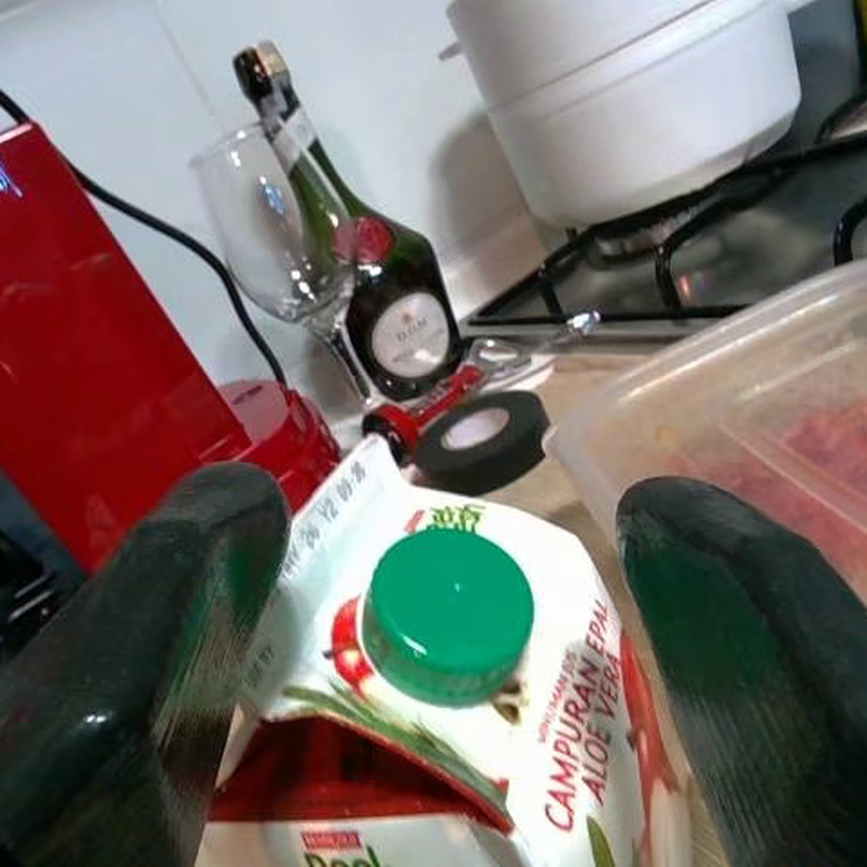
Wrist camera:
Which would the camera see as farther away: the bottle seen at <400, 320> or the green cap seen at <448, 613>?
bottle
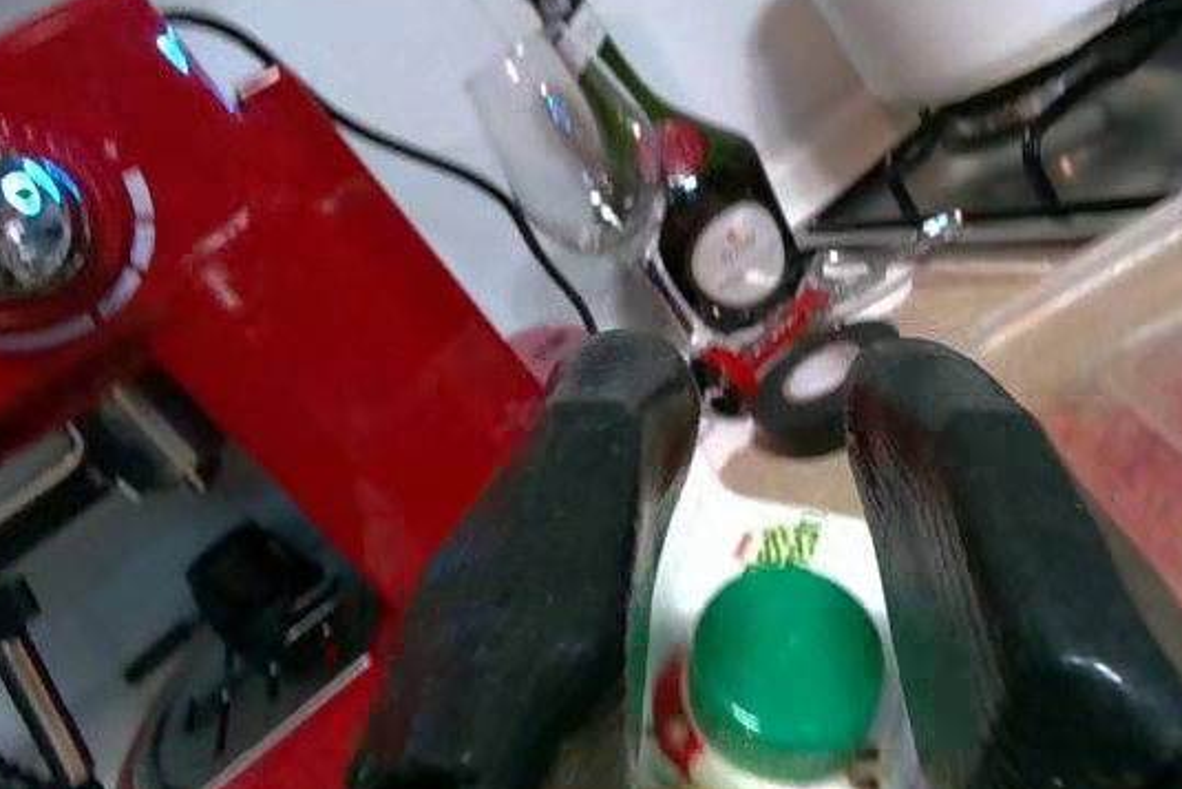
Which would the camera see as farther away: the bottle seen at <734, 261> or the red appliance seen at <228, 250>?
bottle
